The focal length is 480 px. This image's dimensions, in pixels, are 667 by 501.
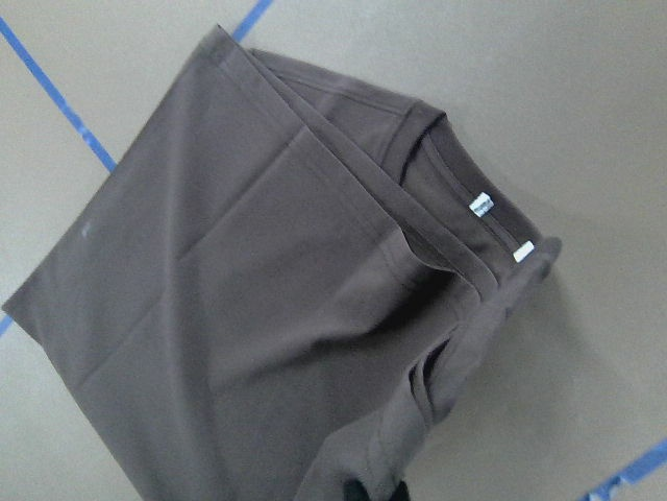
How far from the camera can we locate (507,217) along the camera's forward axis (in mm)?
308

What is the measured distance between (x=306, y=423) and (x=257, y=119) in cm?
22.5

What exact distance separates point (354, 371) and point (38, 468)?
31.8 centimetres

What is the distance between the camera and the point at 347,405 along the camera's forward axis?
33.0 centimetres

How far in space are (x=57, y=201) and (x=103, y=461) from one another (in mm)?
228

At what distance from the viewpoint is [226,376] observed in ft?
1.181

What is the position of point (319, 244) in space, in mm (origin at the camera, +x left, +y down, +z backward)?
(11, -3, -342)

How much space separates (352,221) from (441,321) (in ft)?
0.295

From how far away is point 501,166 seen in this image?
1.022ft

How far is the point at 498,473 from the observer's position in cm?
30.9

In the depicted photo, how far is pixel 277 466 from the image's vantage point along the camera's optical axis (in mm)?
344

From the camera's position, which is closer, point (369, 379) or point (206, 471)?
point (369, 379)

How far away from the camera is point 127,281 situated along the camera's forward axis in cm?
39.9

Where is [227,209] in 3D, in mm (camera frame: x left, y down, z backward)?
(82, -30, -369)

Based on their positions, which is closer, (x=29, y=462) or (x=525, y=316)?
(x=525, y=316)

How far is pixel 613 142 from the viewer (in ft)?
0.959

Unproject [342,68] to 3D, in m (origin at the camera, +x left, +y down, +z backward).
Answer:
(-0.005, -0.130, -0.347)

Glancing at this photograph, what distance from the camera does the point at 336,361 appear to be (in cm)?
33.2

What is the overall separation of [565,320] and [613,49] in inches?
6.64

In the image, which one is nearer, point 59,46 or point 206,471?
point 206,471

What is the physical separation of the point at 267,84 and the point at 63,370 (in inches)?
11.81

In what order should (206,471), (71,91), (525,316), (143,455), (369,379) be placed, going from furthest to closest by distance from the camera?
(71,91) > (143,455) > (206,471) > (369,379) > (525,316)

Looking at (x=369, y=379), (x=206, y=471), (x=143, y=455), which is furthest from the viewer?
(x=143, y=455)
